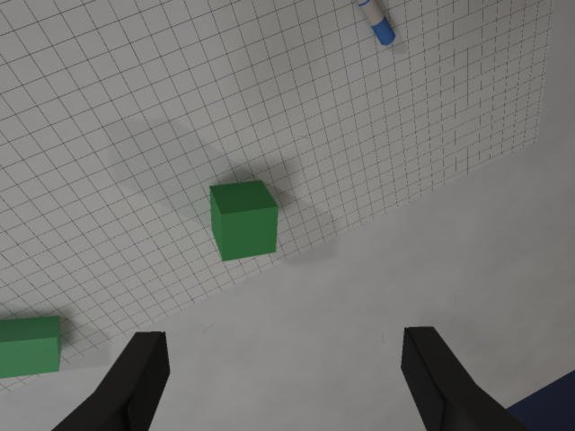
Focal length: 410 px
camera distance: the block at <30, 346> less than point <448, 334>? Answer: Yes.
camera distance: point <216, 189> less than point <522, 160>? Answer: Yes.
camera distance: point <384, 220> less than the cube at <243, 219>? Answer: No.
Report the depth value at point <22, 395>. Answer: I'd estimate 10.5 in.
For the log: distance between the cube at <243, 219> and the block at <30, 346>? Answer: The distance is about 5.5 in.
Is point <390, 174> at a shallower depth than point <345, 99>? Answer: No.
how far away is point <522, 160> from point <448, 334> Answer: About 7.6 in, straight-line.
